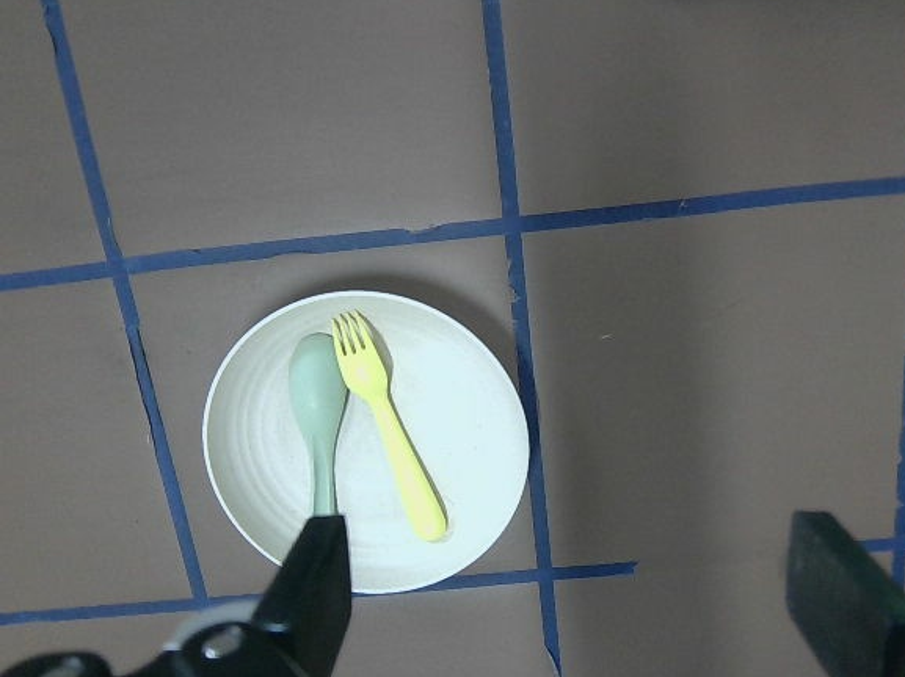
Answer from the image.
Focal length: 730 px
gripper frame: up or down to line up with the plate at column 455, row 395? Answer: down
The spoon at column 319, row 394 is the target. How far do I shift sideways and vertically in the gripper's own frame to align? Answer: 13.6 centimeters left, 4.4 centimeters down
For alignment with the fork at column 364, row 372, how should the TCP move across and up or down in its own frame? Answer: 10.8 centimeters left, 3.1 centimeters down
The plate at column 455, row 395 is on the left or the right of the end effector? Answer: left
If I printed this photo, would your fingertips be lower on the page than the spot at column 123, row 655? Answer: no
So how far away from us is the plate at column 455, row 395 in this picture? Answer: 46.4 centimeters
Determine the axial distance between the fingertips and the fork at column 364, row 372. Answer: 27.7 centimeters
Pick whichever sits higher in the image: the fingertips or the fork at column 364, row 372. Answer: the fork at column 364, row 372
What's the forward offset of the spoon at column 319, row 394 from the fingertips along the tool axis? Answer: 27.7 centimeters
